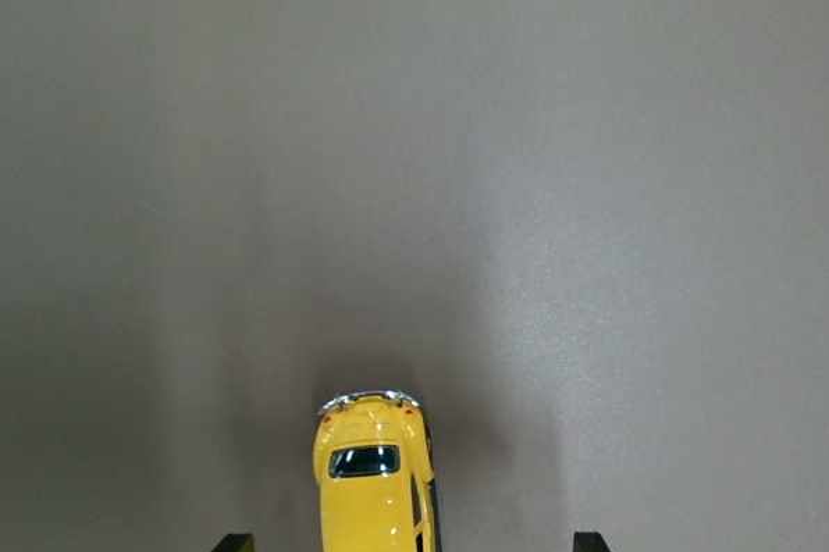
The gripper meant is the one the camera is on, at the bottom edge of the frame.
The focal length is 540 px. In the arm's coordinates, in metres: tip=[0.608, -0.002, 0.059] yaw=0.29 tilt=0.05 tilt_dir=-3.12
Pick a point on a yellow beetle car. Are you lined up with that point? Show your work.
Yellow beetle car: at (372, 462)
Spot straight below the gripper: (418, 533)
Offset right in the picture ≈ -0.014 m
Offset up in the picture ≈ 0.023 m
Picture right, in the arm's axes = (cos(yaw), sin(yaw)) = (cos(0.29), sin(0.29)) = (0.958, 0.286)
Picture up, in the arm's axes = (-sin(yaw), cos(yaw)) = (-0.286, 0.958)
Move = offset right × picture right + offset up × picture up = -0.014 × (0.958, 0.286) + 0.023 × (-0.286, 0.958) = (-0.020, 0.018) m
Goal = tip + move = (0.608, -0.002) + (-0.020, 0.018) = (0.588, 0.016) m
Length of the move = √((-0.020)² + 0.018²) = 0.027 m
Lined up (within 0.02 m)? 0.027 ≥ 0.02, so no
